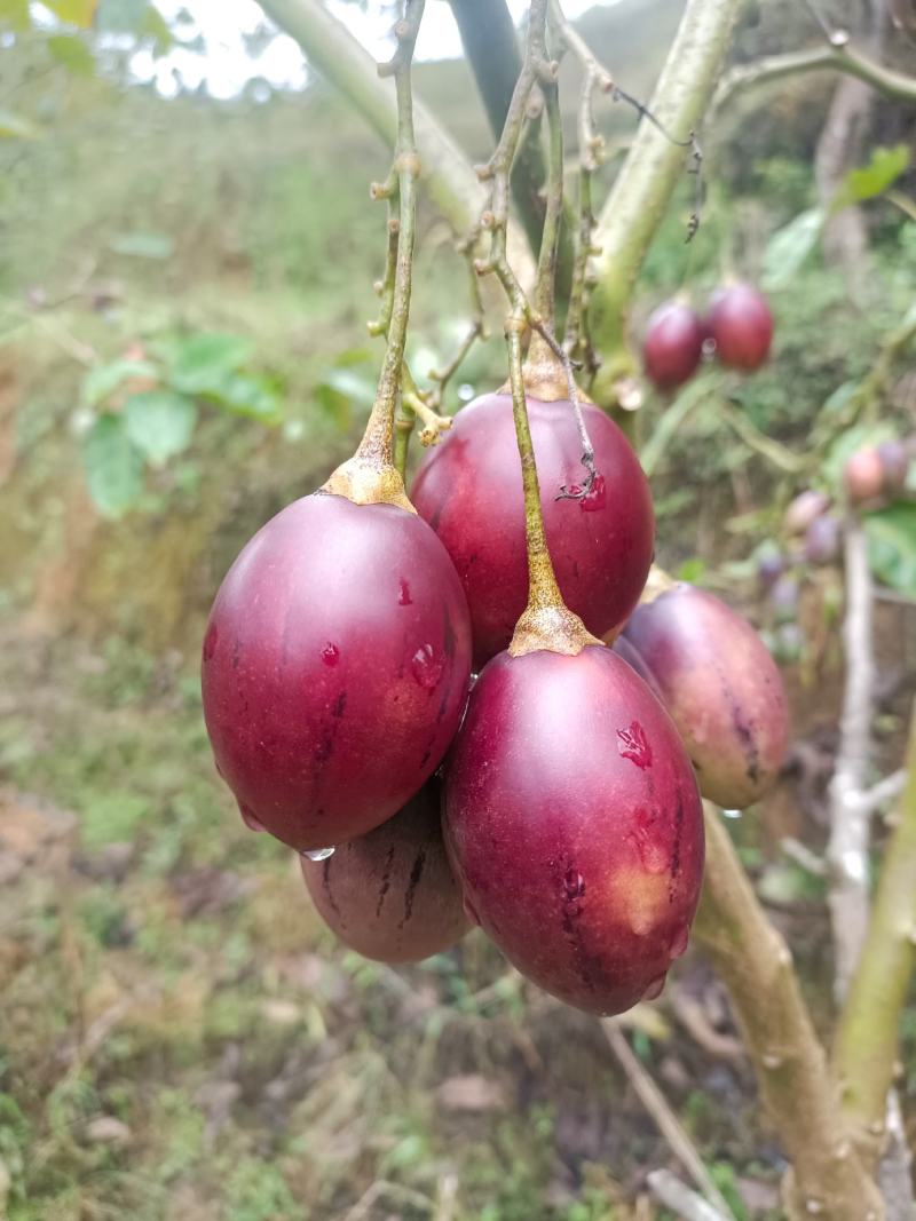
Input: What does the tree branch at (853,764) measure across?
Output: 1.1 cm
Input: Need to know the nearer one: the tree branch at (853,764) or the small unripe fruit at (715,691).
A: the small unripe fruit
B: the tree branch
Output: A
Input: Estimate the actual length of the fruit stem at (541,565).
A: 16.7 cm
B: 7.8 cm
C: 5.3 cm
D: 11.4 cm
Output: C
